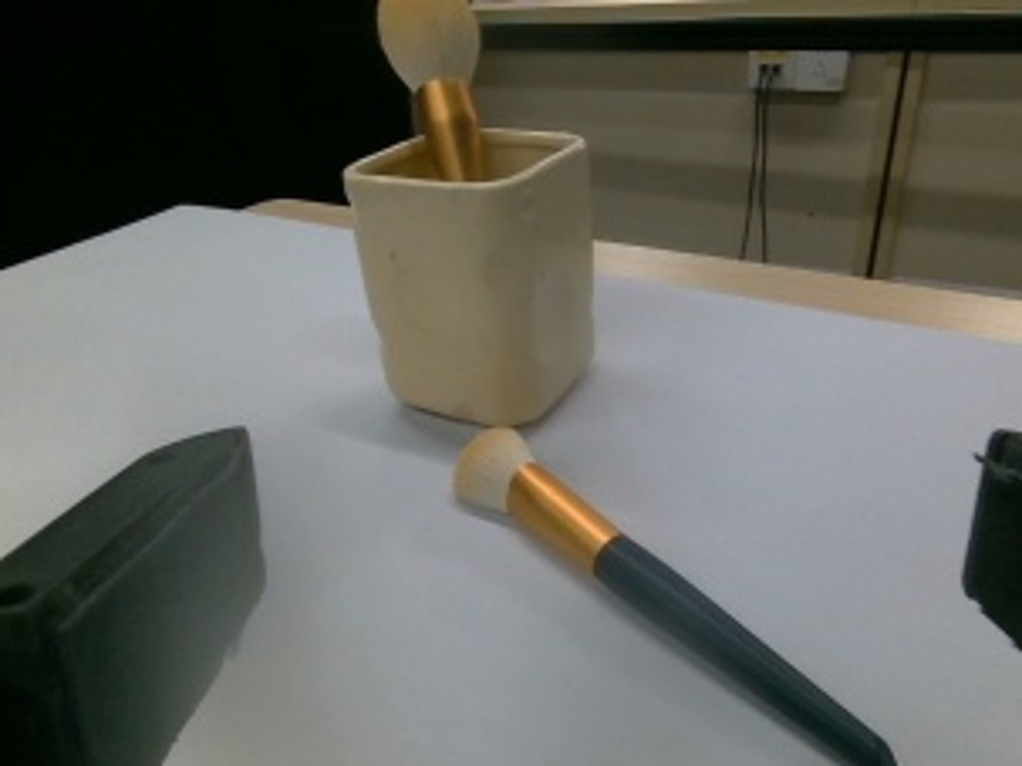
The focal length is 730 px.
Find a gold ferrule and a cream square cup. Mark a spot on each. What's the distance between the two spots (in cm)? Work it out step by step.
Gold ferrule: pixel (554, 514), depth ≈ 24.8 cm
Cream square cup: pixel (473, 248), depth ≈ 26.7 cm
Offset in the image plane ≈ 9.9 cm
Depth offset = 26.7 − 24.8 = 1.9 cm
Straight-line distance = √(offset in the image plane² + depth offset²) = √(9.9² + 1.9²) = 10.1 cm
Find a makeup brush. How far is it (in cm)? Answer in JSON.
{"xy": [504, 480], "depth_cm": 26.4}
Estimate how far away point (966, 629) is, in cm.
21.5
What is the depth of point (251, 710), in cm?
21.0
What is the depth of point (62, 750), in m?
0.058
